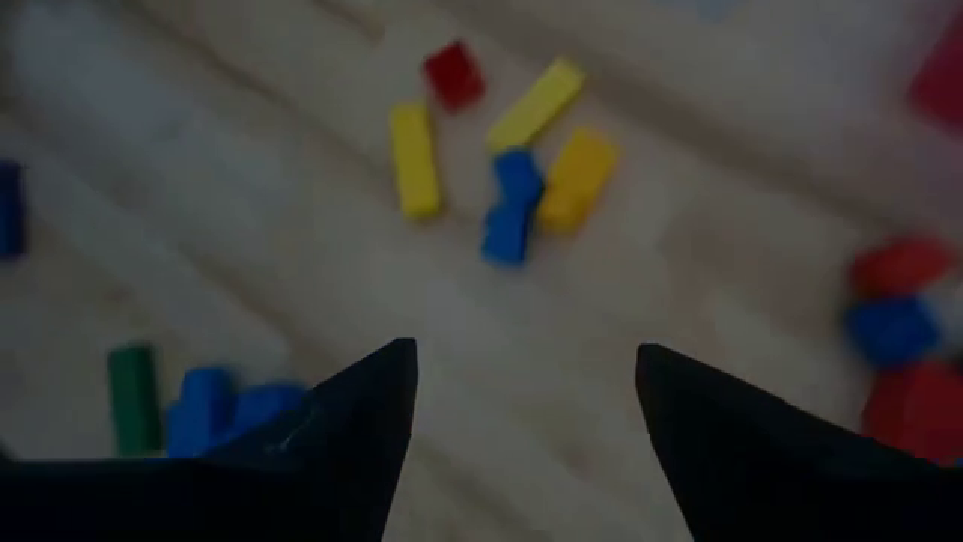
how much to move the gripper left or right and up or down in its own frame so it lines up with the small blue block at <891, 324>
right by 206 millimetres / down by 61 millimetres
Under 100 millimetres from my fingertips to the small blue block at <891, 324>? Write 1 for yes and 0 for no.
0
